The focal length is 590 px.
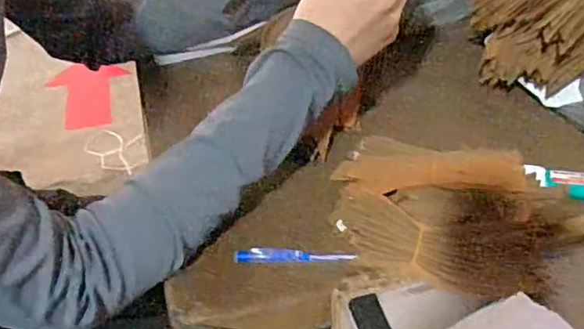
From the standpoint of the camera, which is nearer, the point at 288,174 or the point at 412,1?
the point at 288,174

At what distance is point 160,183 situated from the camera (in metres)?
0.400

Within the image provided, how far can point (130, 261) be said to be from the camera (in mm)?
387

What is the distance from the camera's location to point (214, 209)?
415mm

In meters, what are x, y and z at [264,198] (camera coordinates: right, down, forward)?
(-0.022, 0.028, 0.485)

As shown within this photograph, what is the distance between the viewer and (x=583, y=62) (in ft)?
1.715

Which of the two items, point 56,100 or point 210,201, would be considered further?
point 56,100

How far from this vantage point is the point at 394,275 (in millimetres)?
399

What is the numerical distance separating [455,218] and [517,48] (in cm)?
21.9

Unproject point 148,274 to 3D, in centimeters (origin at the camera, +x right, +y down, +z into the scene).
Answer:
(-9.7, 7.4, 39.8)

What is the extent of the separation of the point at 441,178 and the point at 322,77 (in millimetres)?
115

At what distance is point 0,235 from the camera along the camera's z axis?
333 mm

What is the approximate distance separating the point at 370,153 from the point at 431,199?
0.066 metres

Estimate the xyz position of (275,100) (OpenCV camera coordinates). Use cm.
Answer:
(-1.2, -4.6, 42.6)

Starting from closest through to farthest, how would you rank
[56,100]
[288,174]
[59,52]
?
[288,174] < [59,52] < [56,100]

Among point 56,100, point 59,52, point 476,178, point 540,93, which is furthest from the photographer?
point 56,100

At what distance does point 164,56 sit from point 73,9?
0.104m

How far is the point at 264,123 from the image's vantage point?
0.424 metres

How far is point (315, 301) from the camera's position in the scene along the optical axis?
0.421m

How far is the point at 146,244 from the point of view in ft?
1.289

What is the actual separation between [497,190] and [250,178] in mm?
173

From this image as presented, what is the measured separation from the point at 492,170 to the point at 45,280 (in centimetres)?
30.6

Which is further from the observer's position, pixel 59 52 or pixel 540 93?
pixel 59 52
